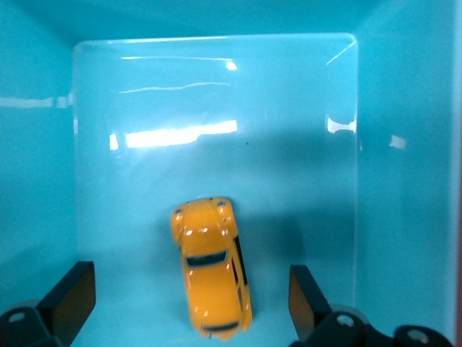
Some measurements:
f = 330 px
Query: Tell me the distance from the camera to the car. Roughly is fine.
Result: Around 227 millimeters
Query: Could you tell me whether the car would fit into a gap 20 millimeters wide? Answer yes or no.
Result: No
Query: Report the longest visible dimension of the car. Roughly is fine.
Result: Around 104 millimeters
